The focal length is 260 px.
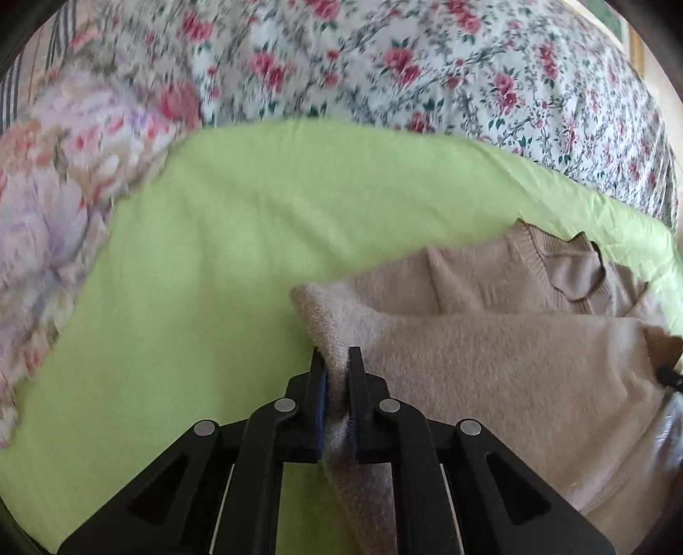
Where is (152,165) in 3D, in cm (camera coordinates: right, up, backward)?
(-19.9, 13.0, -21.1)

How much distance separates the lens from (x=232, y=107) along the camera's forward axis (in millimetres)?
249

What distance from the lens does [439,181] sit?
0.748 feet

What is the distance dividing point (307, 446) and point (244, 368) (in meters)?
0.08

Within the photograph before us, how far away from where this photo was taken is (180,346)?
13.6 cm

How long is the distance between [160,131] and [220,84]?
0.09 m

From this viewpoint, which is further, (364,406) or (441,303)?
(441,303)

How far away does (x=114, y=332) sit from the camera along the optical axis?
0.445 ft

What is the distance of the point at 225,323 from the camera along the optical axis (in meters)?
0.15

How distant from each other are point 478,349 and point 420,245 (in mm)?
86

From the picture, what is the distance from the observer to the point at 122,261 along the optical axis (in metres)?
0.17

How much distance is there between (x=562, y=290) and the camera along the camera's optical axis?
178 millimetres

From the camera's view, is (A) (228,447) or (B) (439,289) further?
(B) (439,289)

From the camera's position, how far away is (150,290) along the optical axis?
0.15m

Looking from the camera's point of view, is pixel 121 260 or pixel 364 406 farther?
pixel 121 260

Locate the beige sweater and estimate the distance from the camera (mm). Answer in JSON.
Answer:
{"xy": [491, 363], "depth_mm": 147}

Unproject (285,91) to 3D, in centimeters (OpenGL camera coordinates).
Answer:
(-5.8, 22.2, -23.7)

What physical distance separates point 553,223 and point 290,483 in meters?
0.35
